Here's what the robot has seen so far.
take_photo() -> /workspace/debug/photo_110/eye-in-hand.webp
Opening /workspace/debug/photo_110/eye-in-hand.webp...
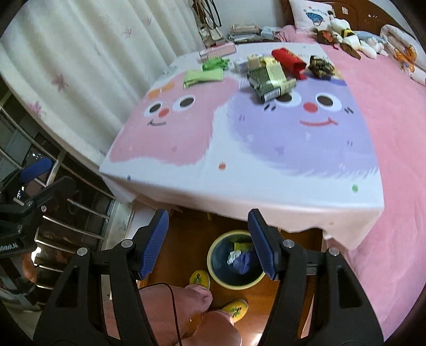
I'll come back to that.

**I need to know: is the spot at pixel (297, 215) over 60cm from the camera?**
no

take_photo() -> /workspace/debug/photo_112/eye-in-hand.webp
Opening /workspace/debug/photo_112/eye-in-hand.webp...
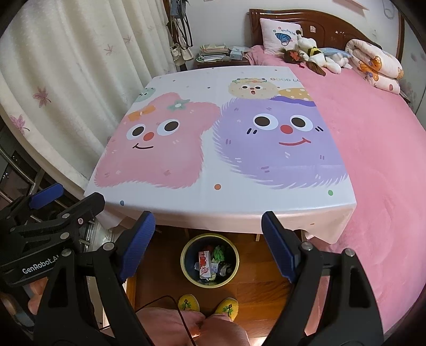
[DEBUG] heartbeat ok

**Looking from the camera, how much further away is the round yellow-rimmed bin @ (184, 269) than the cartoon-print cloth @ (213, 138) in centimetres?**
20.3

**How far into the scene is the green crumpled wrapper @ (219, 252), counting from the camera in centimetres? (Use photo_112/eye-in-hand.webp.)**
70.7

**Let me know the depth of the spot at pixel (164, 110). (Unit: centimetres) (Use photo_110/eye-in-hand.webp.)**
43.1

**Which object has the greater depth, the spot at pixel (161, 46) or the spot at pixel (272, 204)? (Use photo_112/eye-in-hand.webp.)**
spot at pixel (161, 46)

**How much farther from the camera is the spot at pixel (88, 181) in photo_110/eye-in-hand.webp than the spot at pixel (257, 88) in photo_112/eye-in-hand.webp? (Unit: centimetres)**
14.8

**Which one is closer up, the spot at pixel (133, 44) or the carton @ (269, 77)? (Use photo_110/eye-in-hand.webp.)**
carton @ (269, 77)

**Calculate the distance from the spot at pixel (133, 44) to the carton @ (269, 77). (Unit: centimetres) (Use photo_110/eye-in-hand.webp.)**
58.8

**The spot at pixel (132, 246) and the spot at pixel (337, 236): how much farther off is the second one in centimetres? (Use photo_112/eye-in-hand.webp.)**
21.2

